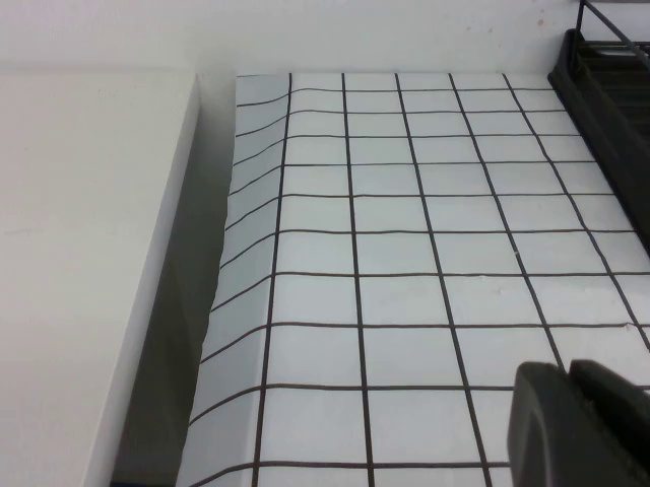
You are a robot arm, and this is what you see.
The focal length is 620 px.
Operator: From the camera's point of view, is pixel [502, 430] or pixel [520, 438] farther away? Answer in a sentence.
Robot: Pixel [502, 430] is farther.
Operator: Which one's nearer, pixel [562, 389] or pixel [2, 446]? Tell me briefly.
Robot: Pixel [562, 389], it seems.
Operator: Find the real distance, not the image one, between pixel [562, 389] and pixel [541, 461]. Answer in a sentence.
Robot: They're about 0.5 inches apart.
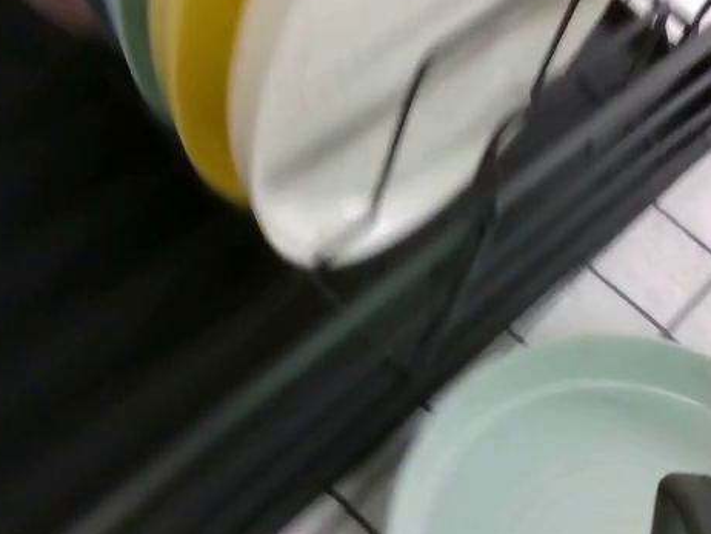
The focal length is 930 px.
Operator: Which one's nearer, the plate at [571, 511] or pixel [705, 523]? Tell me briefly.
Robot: Pixel [705, 523], it seems.
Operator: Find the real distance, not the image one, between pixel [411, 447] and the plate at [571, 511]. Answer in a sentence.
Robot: They're about 2.7 inches apart.
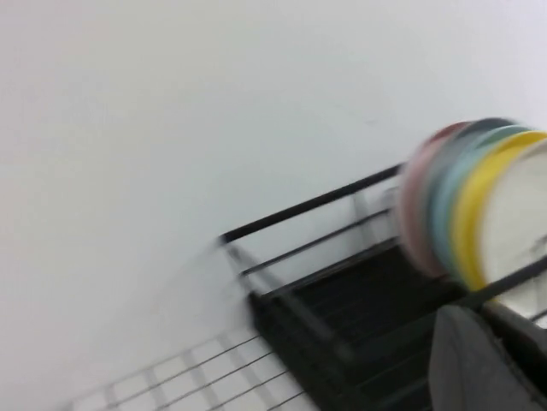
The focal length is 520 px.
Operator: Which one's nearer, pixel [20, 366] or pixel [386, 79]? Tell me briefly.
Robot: Pixel [20, 366], it seems.
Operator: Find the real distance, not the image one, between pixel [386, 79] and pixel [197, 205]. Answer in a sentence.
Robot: They're about 11.2 inches apart.
